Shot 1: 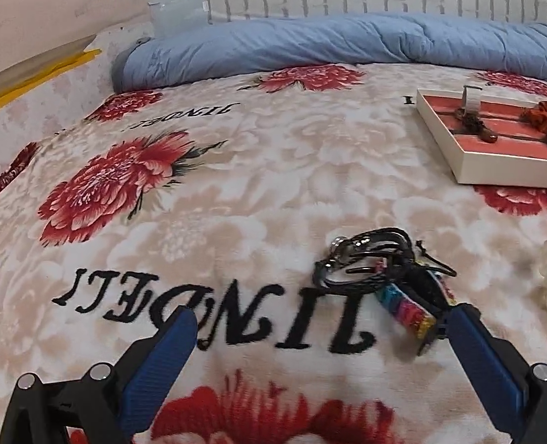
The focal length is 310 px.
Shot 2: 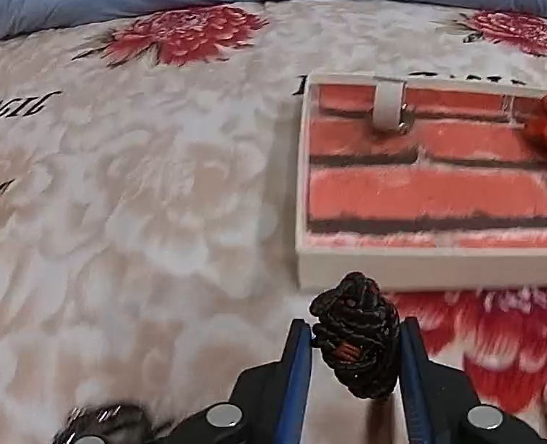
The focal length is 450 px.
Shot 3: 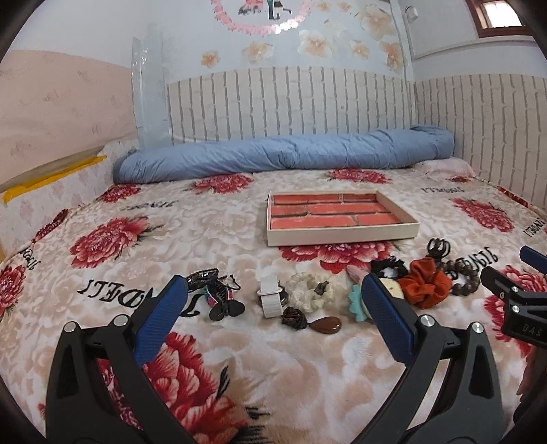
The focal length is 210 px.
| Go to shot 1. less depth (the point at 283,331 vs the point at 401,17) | The point at 283,331 |
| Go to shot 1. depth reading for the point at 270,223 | 10.2 inches |
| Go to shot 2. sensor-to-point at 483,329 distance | 9.3 inches |
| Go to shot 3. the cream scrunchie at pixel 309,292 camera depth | 10.9 inches |
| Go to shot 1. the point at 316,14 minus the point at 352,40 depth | 12.4 inches |
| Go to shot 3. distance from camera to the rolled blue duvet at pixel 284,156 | 37.7 inches |
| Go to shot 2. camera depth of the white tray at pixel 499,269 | 9.4 inches |
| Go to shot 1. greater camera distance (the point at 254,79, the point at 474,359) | The point at 254,79 |
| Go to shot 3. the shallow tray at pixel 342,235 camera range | 15.2 inches |
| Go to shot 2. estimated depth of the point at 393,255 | 9.3 inches |
